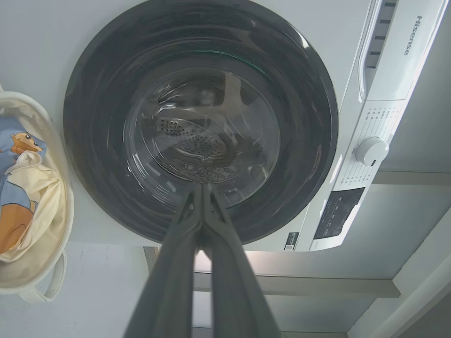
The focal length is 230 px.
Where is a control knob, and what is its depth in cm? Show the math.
Location: (372, 151)
Endpoints: (363, 163), (380, 138)
Span in pixels = sqrt((380 - 363)^2 + (163 - 138)^2) = 30 px
Physical span: about 5.2 cm
Depth = focal length * physical span / span in pixels = 230 * 5.2 / 30 = 39.9 cm
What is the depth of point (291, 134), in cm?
41.6
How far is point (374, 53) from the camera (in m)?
0.34
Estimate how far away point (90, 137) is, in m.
0.42
